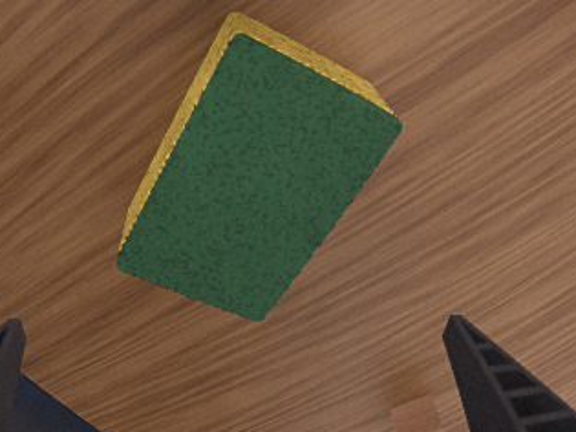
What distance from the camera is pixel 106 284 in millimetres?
239

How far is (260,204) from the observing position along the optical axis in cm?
17.9

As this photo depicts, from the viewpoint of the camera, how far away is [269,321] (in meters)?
0.262

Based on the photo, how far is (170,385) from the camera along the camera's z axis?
11.08 inches

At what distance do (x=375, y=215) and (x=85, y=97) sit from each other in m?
0.130

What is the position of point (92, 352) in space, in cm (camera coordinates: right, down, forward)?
(-9.9, 7.1, 26.2)

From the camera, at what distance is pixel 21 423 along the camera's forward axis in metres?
0.292

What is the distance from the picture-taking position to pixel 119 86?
0.623 ft

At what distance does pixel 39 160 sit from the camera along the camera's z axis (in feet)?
0.659

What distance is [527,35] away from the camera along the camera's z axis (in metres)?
0.199

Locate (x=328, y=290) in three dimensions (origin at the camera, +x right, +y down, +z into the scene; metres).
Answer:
(0.019, 0.035, 0.256)
